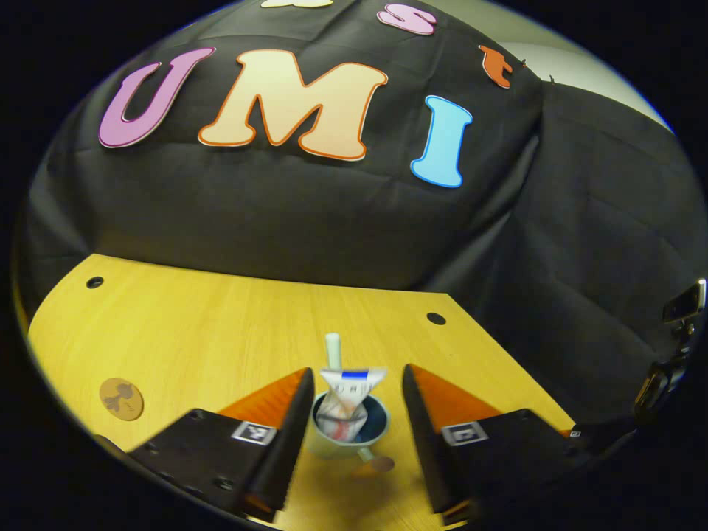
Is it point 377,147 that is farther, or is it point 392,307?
point 392,307

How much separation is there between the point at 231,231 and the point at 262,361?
0.32m

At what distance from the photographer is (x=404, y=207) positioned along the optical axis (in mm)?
553

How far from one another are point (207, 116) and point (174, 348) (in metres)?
0.49

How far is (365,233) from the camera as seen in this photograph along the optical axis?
0.56 meters

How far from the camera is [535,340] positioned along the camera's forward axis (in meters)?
0.56

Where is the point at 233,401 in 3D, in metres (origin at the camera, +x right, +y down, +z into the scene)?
(-0.161, 0.201, 0.231)

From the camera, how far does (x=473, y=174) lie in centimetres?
55.7

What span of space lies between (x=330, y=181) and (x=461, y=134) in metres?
0.39

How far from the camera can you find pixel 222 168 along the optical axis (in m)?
0.39

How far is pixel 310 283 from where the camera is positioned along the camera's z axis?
23.85 inches

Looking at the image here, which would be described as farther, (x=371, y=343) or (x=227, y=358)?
(x=371, y=343)

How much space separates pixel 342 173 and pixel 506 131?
0.57 metres

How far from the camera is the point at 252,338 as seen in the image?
1.215ft

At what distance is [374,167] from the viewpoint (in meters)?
0.48

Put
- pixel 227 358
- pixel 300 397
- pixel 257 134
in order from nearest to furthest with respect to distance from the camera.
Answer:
pixel 300 397, pixel 227 358, pixel 257 134

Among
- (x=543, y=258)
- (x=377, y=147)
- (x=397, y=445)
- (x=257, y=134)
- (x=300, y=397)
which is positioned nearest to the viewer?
(x=300, y=397)

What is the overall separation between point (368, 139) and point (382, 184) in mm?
122

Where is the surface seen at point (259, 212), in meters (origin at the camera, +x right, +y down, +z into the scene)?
(-0.205, -0.131, 0.469)

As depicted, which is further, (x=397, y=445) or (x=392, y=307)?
(x=392, y=307)

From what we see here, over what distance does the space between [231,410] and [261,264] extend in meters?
0.49

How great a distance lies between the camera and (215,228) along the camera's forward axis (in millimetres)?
455

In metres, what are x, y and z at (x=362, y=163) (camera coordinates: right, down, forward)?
(0.017, -0.254, 0.473)
